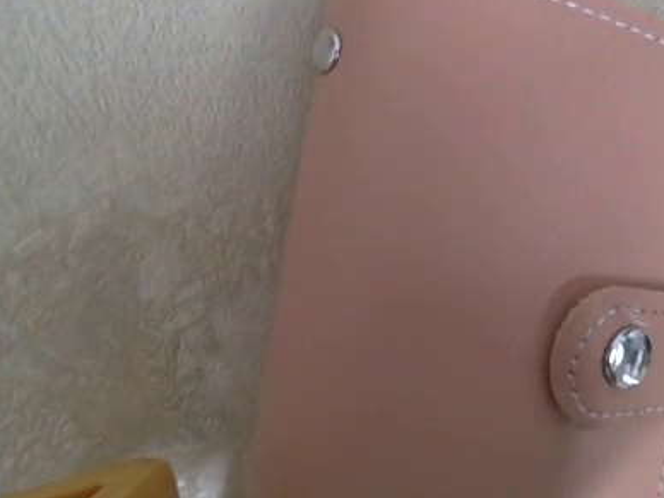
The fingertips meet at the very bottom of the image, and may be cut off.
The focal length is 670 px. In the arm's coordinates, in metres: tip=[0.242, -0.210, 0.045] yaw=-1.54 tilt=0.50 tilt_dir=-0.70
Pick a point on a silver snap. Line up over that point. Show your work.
Silver snap: at (627, 358)
Going straight down, the gripper lands at: (413, 466)
Gap right in the image ~ 0.032 m
Gap up in the image ~ 0.015 m
Image right, in the arm's axes = (cos(yaw), sin(yaw)) = (cos(-1.54), sin(-1.54)) = (0.031, -1.000)
Image up, in the arm's axes = (-sin(yaw), cos(yaw)) = (1.000, 0.031)
Move = gap right * image right + gap up * image up = 0.032 * (0.031, -1.000) + 0.015 * (1.000, 0.031) = (0.016, -0.032) m
Target = tip + move = (0.242, -0.210) + (0.016, -0.032) = (0.258, -0.242) m
Length of the move = sqrt(0.016**2 + (-0.032)**2) = 0.036 m
Lined up already (within 0.02 m)? 0.036 >= 0.02, so no
